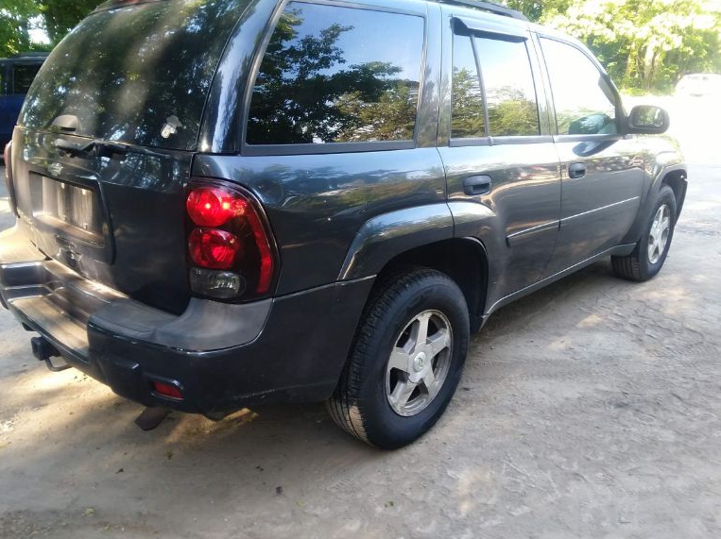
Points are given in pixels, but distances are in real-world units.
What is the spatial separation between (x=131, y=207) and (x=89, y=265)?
0.45m

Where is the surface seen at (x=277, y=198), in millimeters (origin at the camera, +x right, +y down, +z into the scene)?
(-283, -241, 2110)

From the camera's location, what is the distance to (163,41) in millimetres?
2366

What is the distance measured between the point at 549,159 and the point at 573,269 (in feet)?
3.12

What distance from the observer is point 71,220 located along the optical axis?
259 centimetres

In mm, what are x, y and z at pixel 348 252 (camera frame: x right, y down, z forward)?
(-47, -64, 2345)

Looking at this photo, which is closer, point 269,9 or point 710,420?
point 269,9

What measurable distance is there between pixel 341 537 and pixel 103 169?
5.40 feet

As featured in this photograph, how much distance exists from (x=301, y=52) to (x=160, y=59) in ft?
1.76

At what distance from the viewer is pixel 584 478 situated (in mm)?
2690

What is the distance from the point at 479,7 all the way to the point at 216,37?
1794 mm

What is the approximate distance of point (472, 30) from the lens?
10.1 feet

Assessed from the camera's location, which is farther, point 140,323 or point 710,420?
point 710,420

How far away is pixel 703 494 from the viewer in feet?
8.52

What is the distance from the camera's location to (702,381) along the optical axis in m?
3.54

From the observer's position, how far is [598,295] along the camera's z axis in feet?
16.2

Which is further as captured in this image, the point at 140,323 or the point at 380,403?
the point at 380,403

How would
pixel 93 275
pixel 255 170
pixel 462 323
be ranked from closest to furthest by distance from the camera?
pixel 255 170 → pixel 93 275 → pixel 462 323

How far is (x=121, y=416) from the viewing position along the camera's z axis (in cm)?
310

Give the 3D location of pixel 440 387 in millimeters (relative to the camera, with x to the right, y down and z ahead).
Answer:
(391, 576, 3047)

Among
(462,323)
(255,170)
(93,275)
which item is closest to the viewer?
(255,170)

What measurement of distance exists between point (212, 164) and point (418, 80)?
1129mm

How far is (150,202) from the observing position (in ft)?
7.14
